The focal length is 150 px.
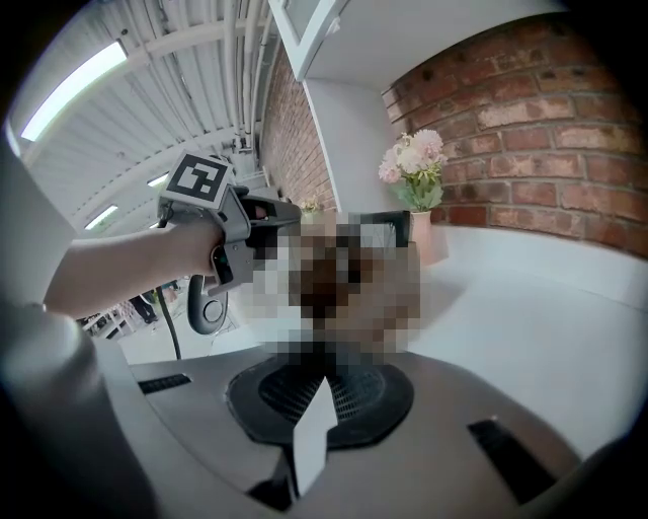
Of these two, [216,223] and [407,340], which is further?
[407,340]

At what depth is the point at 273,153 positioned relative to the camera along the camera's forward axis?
1849mm

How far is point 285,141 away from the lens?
4.298 ft

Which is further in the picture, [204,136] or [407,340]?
[204,136]

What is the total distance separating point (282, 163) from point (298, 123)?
2.509 feet

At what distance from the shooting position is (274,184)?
2.442 m

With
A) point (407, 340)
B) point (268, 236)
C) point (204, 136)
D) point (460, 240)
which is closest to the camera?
point (407, 340)

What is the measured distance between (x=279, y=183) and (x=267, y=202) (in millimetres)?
2251

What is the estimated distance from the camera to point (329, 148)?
0.289 meters

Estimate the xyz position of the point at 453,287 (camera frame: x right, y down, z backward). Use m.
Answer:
(0.239, 0.055, -0.237)

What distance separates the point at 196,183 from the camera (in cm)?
12.0

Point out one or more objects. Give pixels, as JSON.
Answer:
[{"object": "white flat slip", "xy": [311, 440]}]

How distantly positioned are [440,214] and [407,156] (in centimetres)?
28.3

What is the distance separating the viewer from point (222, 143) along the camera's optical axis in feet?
7.488

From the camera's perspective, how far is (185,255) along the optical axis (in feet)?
0.425

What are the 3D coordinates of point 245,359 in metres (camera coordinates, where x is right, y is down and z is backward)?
(-0.042, 0.053, -0.066)

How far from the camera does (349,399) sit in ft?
0.224

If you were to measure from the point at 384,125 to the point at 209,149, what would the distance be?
3592 mm
